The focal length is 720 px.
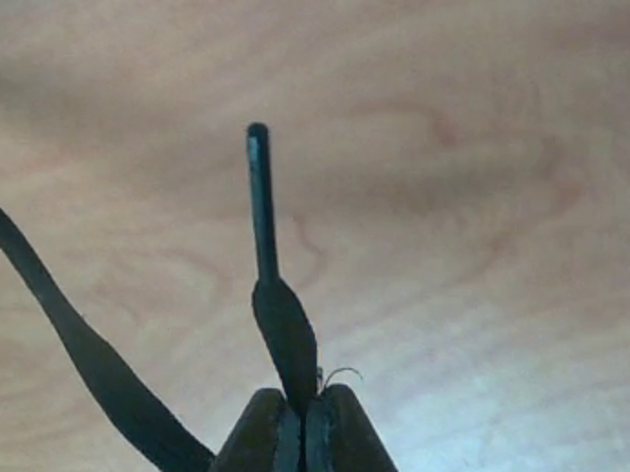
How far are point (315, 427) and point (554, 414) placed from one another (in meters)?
0.095

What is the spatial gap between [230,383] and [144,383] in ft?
0.085

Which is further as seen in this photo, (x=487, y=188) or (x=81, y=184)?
(x=81, y=184)

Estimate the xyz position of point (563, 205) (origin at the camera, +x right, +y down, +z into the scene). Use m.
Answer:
(0.056, -0.007, 0.161)

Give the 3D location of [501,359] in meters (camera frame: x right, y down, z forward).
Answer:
(0.043, 0.028, 0.168)

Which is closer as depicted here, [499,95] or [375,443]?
[375,443]

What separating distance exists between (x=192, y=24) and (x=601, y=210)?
0.112m

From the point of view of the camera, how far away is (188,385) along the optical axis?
195mm

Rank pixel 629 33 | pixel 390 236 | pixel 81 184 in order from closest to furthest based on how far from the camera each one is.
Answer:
pixel 629 33, pixel 390 236, pixel 81 184

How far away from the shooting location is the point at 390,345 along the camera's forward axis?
0.176m

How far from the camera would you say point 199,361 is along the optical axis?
0.634 ft

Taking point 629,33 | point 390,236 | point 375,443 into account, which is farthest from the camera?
point 390,236

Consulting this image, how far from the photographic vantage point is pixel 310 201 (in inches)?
7.09

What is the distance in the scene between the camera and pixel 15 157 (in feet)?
0.682

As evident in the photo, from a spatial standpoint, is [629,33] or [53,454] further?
[53,454]

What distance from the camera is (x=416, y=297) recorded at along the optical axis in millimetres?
174

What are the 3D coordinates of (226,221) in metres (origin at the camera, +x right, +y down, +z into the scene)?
(-0.023, -0.004, 0.188)

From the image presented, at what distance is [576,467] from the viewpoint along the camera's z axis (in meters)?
0.165

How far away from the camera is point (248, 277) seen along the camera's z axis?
0.613ft

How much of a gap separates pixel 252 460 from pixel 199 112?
0.429 feet

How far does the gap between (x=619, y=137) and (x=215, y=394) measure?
0.118 metres

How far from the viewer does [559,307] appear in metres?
0.163

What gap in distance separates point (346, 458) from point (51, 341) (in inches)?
6.19
